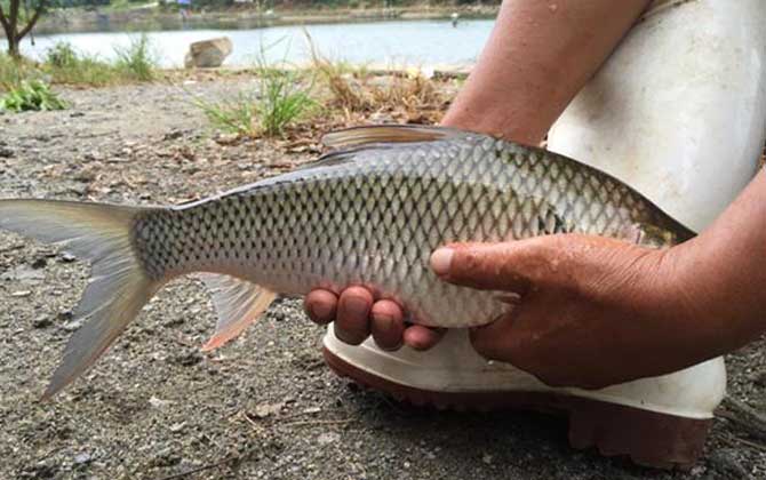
**Question:** Roughly how long would you say the shoe is?
A) 11 in
B) 21 in
**Answer:** A) 11 in

**Question:** Looking at this picture, how long is the shoe sole?
A) 4 in
B) 3 in
C) 7 in
D) 11 in
**Answer:** D) 11 in

